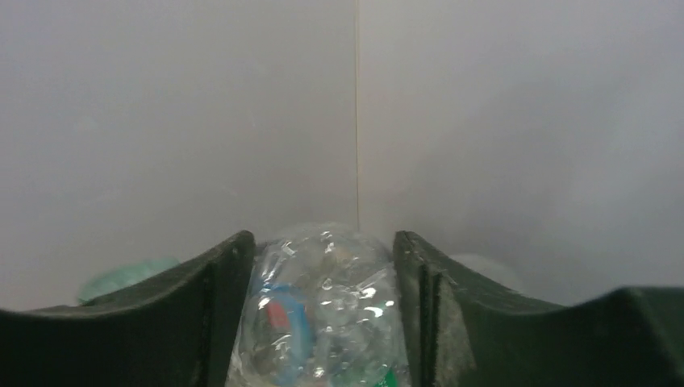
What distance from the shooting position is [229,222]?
1.406ft

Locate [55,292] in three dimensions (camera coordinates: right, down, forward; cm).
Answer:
(-29.3, 9.7, 35.2)

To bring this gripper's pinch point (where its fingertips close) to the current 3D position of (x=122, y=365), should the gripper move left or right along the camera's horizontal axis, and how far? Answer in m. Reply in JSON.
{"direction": "left", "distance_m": 0.029}

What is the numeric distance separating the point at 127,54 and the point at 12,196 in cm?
15.0

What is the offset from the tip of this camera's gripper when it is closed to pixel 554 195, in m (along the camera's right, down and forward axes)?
(0.156, -0.018, 0.093)

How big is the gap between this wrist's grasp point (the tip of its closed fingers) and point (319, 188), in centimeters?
33.5

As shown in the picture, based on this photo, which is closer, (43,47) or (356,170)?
(43,47)

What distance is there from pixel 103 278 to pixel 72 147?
161 mm

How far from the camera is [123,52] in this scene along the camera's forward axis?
269mm

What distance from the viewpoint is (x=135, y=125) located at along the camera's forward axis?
0.998 feet

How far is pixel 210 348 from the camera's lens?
98 mm

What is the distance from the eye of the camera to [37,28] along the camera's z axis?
235 millimetres

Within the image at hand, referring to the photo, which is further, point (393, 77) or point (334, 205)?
point (334, 205)

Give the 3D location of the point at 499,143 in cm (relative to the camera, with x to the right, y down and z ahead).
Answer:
(12.0, -4.1, 26.6)

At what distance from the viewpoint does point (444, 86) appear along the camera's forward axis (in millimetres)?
294

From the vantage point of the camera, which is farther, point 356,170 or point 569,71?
point 356,170

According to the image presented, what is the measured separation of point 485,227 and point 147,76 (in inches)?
12.61

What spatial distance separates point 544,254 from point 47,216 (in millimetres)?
420

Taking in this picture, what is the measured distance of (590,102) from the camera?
0.197 m

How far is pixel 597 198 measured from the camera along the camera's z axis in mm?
216

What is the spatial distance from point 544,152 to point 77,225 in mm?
401

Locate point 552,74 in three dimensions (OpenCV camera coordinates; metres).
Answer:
(0.127, -0.074, 0.210)

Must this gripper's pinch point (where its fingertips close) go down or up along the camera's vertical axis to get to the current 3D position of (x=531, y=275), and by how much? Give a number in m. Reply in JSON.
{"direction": "down", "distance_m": 0.049}

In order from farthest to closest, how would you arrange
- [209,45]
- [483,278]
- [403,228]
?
[403,228], [209,45], [483,278]

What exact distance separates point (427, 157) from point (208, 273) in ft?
0.947

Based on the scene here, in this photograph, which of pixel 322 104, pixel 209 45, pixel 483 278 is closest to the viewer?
pixel 483 278

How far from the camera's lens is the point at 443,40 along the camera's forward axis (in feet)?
0.900
